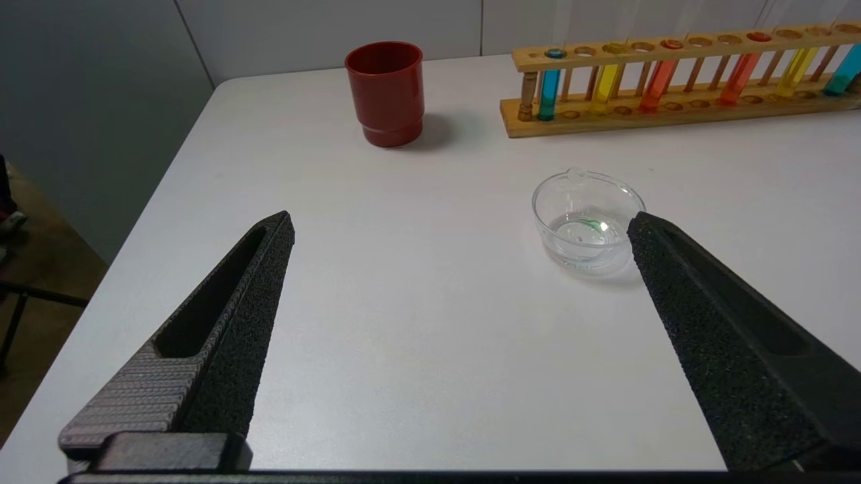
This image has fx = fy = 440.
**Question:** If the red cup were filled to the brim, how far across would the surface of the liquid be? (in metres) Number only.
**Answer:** 0.075

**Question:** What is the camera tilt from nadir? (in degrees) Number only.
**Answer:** 42

